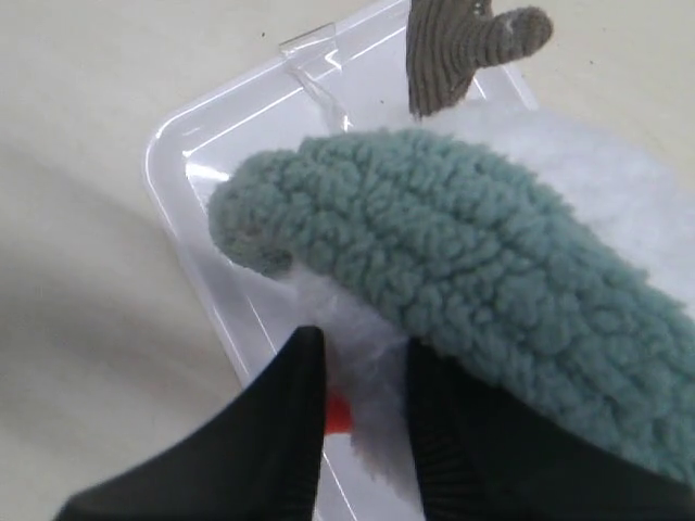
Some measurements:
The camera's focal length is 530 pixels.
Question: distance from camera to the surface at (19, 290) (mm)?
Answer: 289 mm

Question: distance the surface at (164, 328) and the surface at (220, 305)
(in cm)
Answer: 3.3 cm

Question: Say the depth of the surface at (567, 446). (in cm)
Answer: 6.8 cm

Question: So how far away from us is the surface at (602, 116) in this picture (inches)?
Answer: 11.4 in

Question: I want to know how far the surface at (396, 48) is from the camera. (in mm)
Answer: 295 mm

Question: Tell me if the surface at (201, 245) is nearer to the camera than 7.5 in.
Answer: nope

